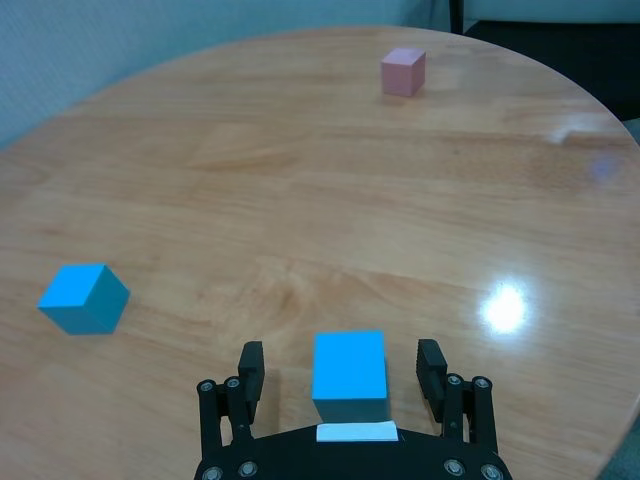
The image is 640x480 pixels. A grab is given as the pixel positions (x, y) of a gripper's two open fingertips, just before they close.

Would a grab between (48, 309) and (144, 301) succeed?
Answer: Yes

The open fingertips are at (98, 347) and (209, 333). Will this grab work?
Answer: No

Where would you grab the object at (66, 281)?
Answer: [[37, 314], [142, 323]]

